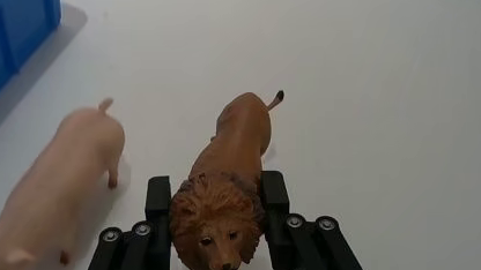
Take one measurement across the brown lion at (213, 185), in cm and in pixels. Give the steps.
Physical size ≈ 2.7 cm
Edge pixels: (181, 183), (258, 190)
Size in the image = √((258 − 181)² + (190 − 183)²) = 77 px
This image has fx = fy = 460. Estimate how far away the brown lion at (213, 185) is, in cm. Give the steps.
Distance = focal length × physical size ÷ size in the image = 460 × 2.7 ÷ 77 = 16.1 cm
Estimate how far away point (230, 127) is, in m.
0.18
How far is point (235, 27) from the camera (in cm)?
34.7
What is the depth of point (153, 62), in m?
0.31
